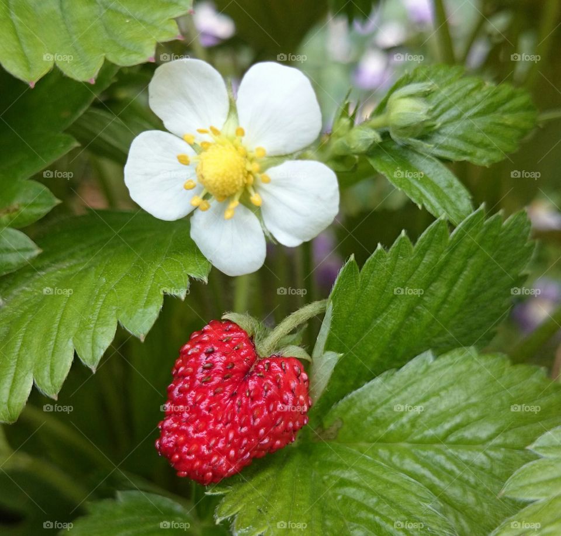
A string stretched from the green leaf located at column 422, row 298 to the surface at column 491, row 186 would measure 0.033 m.
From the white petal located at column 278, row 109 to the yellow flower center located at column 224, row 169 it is 0.007 m.
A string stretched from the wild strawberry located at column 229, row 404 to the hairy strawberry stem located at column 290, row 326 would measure 0.009 m.
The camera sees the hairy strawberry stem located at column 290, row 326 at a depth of 0.081 m.
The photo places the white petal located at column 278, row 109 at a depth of 0.079 m.
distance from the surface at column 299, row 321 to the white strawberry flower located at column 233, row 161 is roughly 0.015 m
